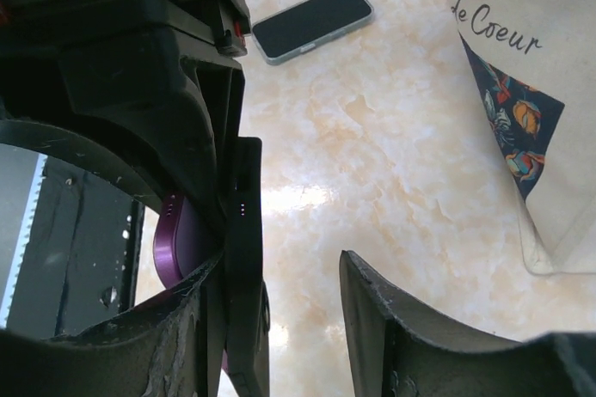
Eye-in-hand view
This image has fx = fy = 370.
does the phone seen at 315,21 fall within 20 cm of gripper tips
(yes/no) No
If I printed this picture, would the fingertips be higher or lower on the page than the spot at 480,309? Higher
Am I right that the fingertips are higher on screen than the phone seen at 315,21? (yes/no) No
